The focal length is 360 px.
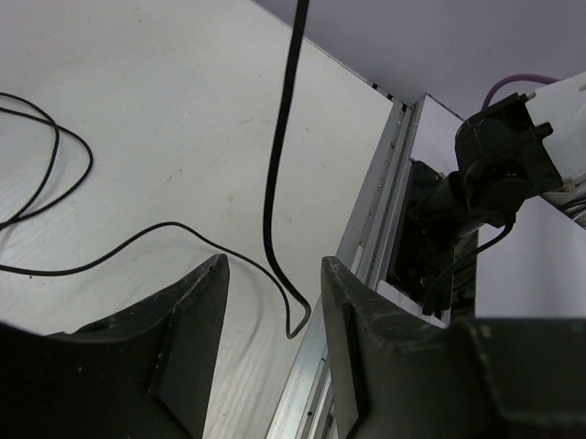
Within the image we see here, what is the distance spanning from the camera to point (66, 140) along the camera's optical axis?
0.892 feet

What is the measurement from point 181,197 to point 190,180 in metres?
0.020

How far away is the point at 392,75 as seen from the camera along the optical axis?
1.923ft

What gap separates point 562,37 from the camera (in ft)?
1.589

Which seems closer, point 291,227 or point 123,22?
point 291,227

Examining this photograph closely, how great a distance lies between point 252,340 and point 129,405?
0.647ft

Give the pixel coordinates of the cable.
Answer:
(271, 183)

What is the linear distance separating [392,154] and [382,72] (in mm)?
186

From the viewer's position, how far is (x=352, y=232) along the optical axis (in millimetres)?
359

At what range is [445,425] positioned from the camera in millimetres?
41

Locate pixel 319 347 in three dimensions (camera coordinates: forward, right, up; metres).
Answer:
(0.275, 0.025, -0.096)

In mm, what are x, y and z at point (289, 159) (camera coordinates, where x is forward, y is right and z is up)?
(372, 4, 65)

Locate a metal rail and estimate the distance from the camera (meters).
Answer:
(367, 247), 0.366 meters

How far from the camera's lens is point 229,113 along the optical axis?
36.8cm

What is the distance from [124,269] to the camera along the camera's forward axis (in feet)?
0.790

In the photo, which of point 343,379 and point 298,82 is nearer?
point 343,379

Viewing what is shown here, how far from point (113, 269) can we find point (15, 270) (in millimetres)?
53

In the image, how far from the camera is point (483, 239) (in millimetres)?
457

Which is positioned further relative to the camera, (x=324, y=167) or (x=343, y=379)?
(x=324, y=167)
